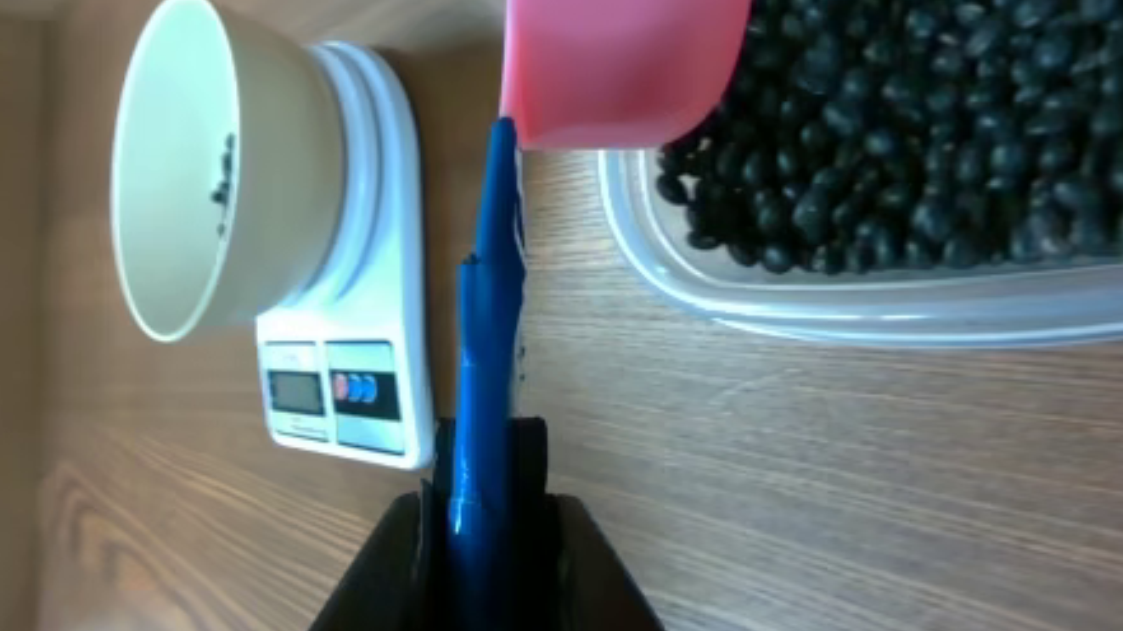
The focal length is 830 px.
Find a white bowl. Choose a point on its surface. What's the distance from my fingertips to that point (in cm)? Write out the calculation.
Where the fingertips would meet: pixel (491, 535), depth ≈ 9.5 cm
White bowl: pixel (182, 97), depth ≈ 46.0 cm
Ahead = object depth - fingertip depth = 46.0 - 9.5 = 36.5 cm
Right of the fingertips ≈ -17.3 cm
Down from the fingertips ≈ -11.0 cm
Distance = sqrt(ahead^2 + right^2 + down^2) = sqrt(36.5^2 + (-17.3)^2 + (-11.0)^2) = 41.9 cm
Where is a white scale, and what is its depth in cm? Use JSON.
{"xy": [339, 337], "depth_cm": 42.4}
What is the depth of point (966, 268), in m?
0.185
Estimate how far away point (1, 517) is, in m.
1.004
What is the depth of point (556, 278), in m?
0.339
